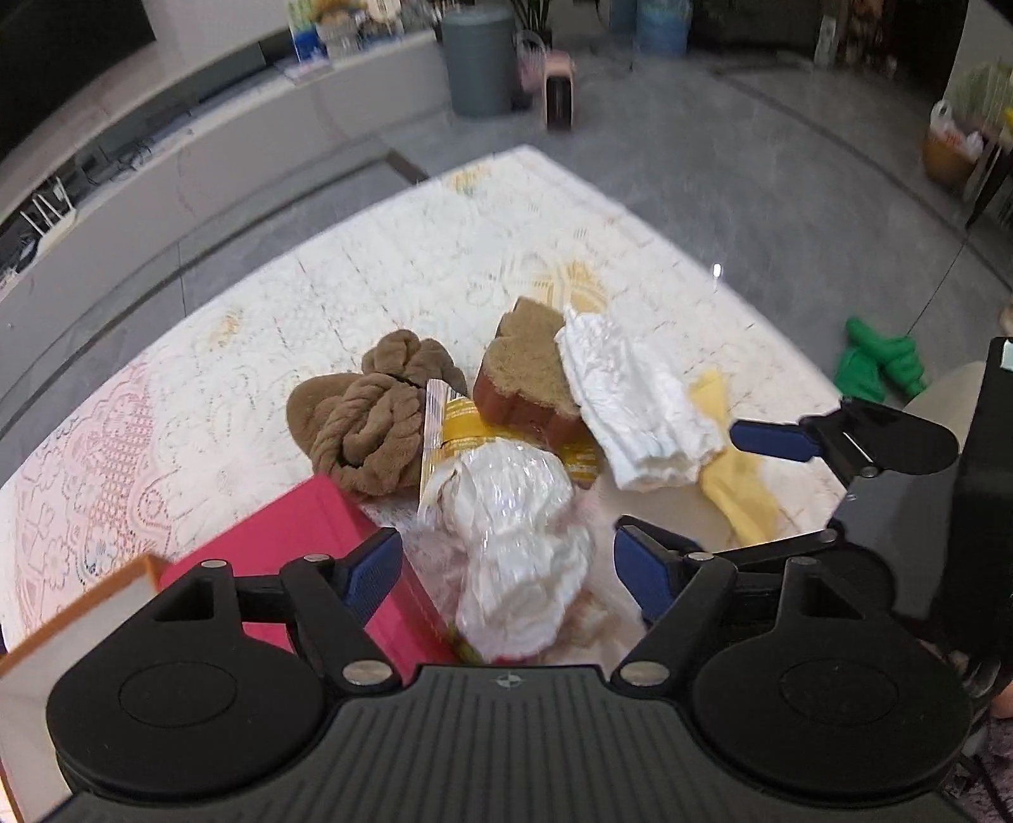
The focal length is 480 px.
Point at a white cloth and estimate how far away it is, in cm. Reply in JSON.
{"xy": [638, 409], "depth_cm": 27.0}
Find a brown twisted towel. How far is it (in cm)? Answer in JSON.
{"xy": [356, 427], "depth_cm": 30.0}
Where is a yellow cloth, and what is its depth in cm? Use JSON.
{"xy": [729, 481], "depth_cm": 29.9}
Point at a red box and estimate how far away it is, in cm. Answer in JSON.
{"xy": [311, 518], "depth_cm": 20.0}
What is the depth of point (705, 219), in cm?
103.0
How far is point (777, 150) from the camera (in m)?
1.224
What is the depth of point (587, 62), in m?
1.624
